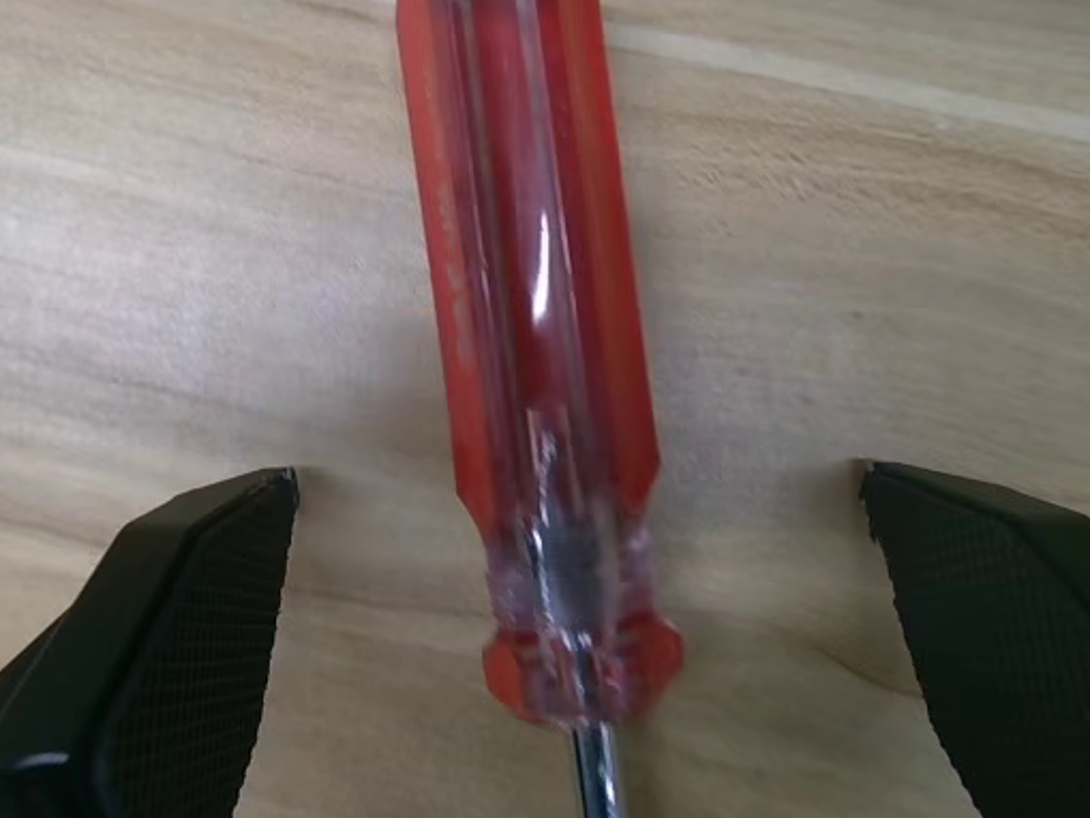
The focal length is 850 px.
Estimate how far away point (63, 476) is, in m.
0.11
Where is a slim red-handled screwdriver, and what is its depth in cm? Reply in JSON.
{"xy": [536, 369], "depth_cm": 9.1}
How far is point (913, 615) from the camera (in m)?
0.09
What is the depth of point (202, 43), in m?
0.11
